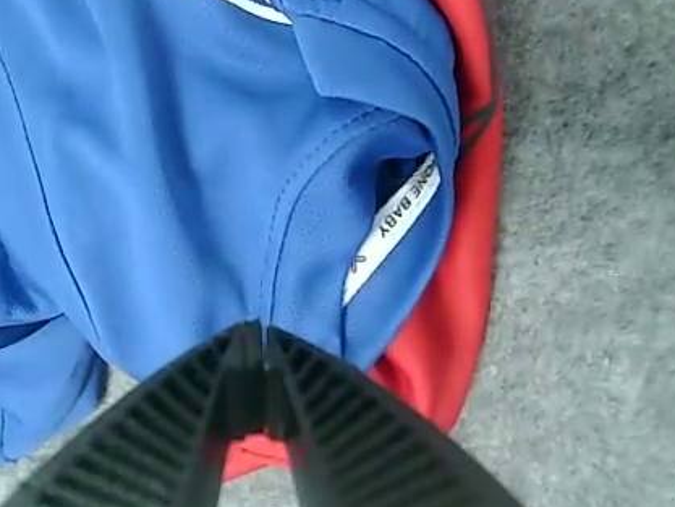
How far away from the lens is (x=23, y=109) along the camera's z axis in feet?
0.623

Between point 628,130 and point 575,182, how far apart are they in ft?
0.068

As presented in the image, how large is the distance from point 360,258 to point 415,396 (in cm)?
4.0

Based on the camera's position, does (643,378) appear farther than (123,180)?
Yes

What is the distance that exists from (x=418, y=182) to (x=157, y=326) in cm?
7.9

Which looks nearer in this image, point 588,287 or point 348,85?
point 348,85

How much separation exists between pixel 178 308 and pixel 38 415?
8.5 centimetres

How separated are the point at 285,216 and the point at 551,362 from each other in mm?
101

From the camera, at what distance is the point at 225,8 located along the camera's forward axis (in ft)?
0.573

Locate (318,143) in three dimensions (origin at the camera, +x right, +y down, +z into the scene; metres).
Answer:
(-0.005, -0.027, 0.176)

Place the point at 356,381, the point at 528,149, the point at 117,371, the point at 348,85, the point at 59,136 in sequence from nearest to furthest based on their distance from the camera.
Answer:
the point at 356,381
the point at 348,85
the point at 59,136
the point at 528,149
the point at 117,371

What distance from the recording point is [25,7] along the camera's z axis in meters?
0.184

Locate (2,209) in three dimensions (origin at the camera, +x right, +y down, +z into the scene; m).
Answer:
(-0.094, -0.012, 0.201)

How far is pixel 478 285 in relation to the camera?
21.5 cm

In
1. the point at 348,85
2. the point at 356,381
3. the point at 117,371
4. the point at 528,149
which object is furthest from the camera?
the point at 117,371

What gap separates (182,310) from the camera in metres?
0.190

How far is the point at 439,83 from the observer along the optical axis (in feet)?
0.574

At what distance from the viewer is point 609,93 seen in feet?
0.708

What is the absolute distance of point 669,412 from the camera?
22.8 cm

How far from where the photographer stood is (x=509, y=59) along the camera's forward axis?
21.8cm

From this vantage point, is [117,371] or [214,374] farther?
[117,371]

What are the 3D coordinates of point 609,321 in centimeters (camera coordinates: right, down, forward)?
(8.2, 2.0, 22.6)

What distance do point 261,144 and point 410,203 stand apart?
4.3cm
